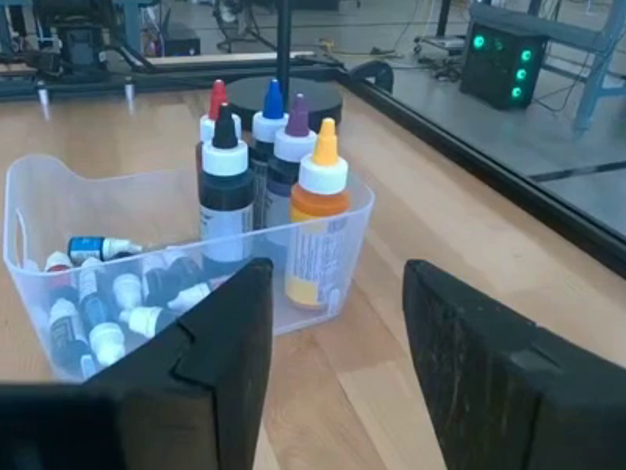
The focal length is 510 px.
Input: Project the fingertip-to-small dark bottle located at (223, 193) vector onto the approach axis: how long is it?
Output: Approximately 191 mm
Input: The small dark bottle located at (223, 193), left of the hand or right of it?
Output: Left
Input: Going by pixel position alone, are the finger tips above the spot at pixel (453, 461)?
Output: Yes
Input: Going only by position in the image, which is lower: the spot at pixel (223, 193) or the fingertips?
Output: The fingertips
